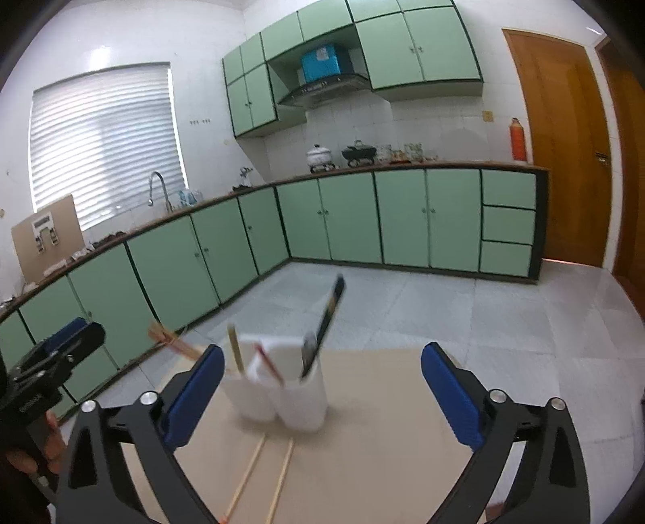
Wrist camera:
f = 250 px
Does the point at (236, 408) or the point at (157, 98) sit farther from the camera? The point at (157, 98), it's more distant.
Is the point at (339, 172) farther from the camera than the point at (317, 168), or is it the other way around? It's the point at (317, 168).
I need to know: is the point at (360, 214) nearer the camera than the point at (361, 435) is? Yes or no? No
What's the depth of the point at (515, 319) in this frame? Estimated at 1.0 m.
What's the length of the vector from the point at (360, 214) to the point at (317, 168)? 0.6 m or so.
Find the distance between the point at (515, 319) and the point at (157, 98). My estimate is 3.2 m.
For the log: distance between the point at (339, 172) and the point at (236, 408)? I'd say 1.7 m.
